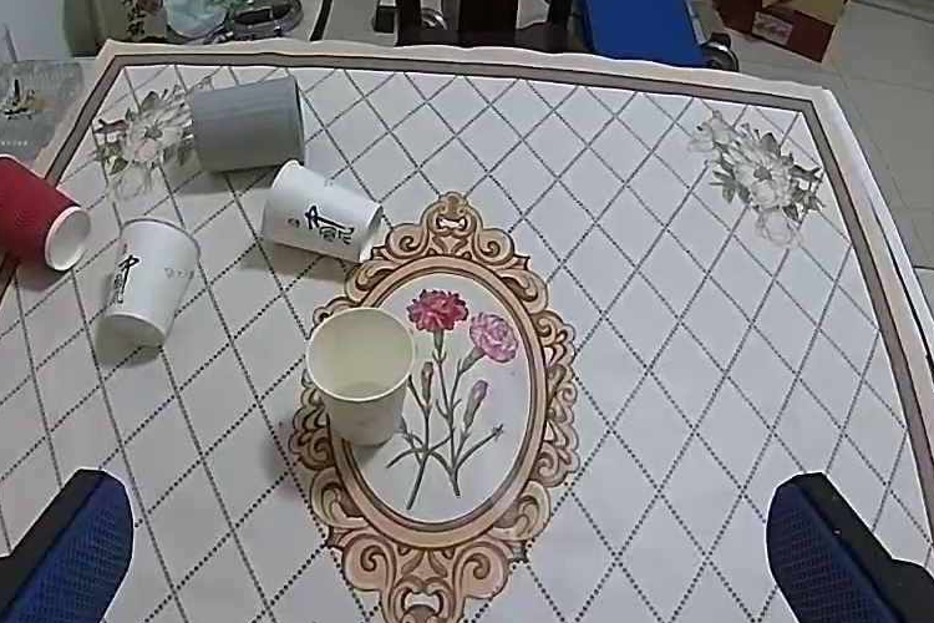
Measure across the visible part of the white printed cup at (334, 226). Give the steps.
Physical size ≈ 9.7 cm
Edge pixels: (269, 193), (372, 246)
Size in the image = sqrt((372 - 269)^2 + (246 - 193)^2) = 116 px
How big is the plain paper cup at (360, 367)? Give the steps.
Physical size ≈ 9.8 cm
Edge pixels: (360, 308), (360, 445)
Size in the image = 445 - 308 = 137 px
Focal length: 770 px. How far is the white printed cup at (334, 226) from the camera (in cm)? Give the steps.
Depth = focal length * physical size / size in the image = 770 * 9.7 / 116 = 64.4 cm
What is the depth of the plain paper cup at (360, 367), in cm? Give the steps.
Depth = focal length * physical size / size in the image = 770 * 9.8 / 137 = 55.1 cm
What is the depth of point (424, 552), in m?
0.498
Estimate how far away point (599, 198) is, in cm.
72.1
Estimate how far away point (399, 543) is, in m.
0.501
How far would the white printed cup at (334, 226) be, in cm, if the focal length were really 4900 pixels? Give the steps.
Depth = focal length * physical size / size in the image = 4900 * 9.7 / 116 = 409.7 cm
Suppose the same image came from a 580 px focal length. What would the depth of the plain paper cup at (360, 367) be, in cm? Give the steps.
Depth = focal length * physical size / size in the image = 580 * 9.8 / 137 = 41.5 cm
